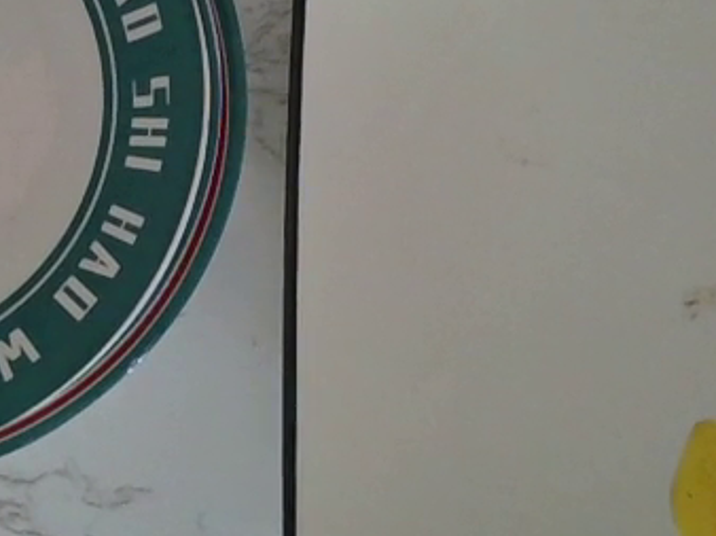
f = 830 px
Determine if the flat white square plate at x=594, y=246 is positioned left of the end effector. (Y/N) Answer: N
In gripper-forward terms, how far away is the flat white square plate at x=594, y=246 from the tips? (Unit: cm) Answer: 14.4 centimeters
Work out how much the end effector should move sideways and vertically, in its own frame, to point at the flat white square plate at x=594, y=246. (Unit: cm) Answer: 10.0 centimeters to the right / 6.3 centimeters down
